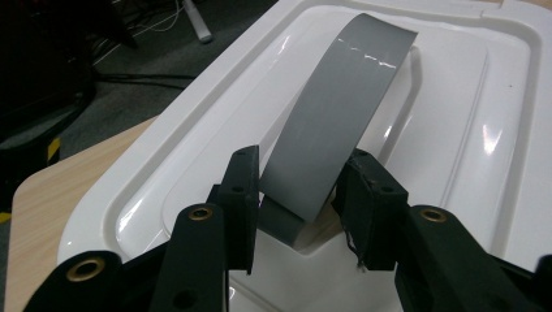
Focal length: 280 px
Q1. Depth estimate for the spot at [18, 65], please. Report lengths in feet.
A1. 3.8 ft.

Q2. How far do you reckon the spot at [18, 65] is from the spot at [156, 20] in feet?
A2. 2.7 ft.

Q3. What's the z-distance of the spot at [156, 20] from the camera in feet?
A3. 5.8 ft.

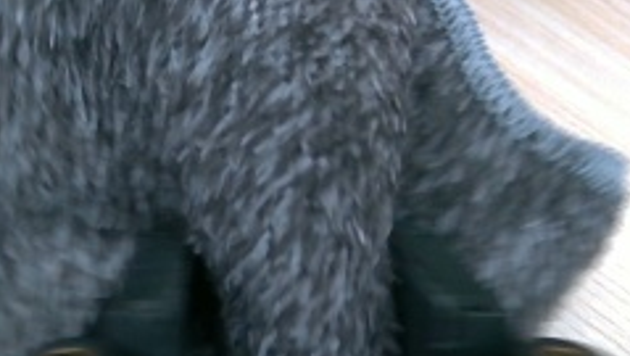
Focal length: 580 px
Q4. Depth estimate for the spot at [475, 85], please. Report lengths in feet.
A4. 0.3 ft.

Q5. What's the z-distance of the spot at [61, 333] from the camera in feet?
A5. 0.3 ft.

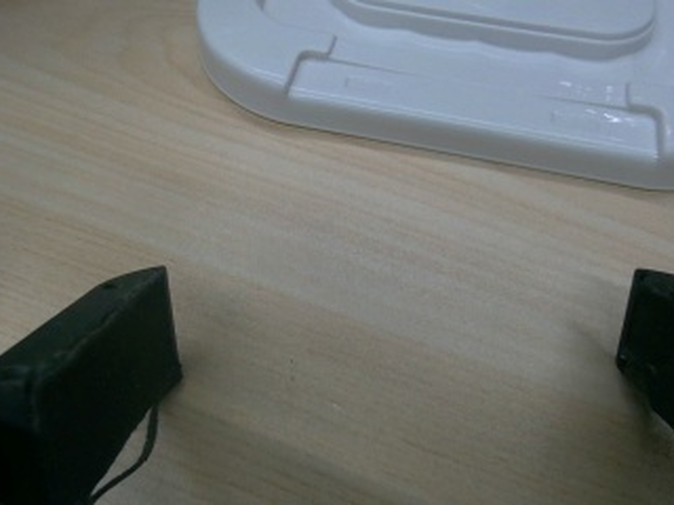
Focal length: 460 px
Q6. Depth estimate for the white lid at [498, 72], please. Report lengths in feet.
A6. 0.4 ft.

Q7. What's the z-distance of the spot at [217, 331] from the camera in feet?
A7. 0.3 ft.

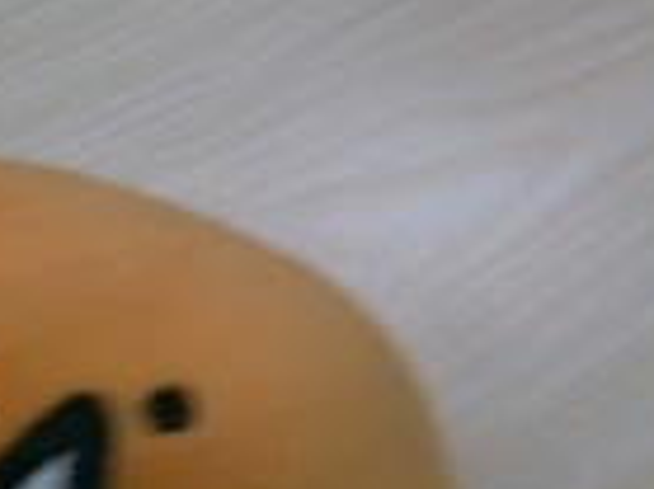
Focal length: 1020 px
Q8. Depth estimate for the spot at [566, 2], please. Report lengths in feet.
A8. 0.9 ft.

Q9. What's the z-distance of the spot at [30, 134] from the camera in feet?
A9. 0.9 ft.

